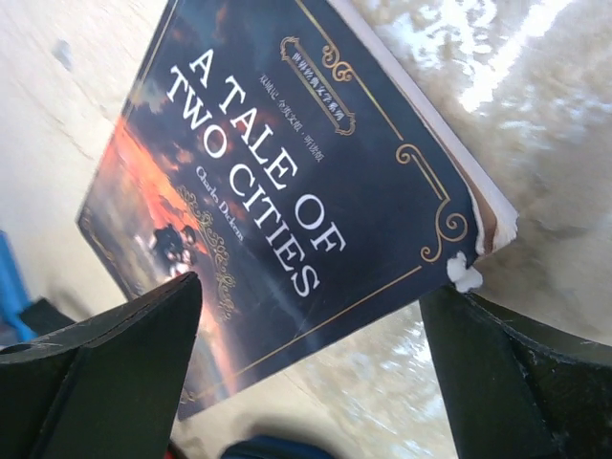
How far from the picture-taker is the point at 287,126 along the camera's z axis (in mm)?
135

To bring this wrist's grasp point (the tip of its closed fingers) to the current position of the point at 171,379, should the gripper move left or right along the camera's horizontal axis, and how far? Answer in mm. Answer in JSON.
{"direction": "left", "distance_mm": 43}

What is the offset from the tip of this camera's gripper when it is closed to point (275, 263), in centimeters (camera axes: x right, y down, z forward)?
(-1.4, -0.7, 0.4)

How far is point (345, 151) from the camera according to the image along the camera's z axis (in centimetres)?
12.6

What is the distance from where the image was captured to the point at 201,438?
299 millimetres

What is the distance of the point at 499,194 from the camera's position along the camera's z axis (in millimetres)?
121

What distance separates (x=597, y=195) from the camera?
0.112 meters

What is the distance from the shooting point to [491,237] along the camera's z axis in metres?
0.114

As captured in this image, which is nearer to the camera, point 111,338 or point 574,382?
point 574,382

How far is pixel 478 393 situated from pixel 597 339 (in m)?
0.059

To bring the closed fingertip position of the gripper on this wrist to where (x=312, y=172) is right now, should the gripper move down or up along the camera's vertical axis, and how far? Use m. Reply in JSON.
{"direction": "up", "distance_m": 0.040}

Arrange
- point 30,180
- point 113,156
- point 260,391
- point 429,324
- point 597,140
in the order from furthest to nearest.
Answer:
point 30,180 > point 260,391 > point 113,156 > point 429,324 > point 597,140

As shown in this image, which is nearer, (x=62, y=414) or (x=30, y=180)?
(x=62, y=414)

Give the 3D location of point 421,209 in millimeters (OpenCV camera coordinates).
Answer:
(34, -8, 118)

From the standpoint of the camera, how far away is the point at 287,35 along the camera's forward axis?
0.423 feet

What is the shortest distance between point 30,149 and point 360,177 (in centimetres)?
28.4

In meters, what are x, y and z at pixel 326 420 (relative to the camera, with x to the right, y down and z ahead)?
(0.007, 0.104, 0.211)

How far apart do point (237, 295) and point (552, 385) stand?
13.0 centimetres

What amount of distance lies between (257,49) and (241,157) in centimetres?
4.0

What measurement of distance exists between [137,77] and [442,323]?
17.2 cm

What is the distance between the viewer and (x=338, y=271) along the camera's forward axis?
13.8cm

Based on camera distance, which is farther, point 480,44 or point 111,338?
point 480,44

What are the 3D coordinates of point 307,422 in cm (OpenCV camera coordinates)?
(-0.4, 11.0, 22.1)

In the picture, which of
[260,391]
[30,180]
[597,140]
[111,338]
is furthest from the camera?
[30,180]

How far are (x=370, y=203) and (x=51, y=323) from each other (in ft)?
1.045

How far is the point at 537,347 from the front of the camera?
0.075 m

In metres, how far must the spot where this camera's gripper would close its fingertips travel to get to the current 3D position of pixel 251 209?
0.037
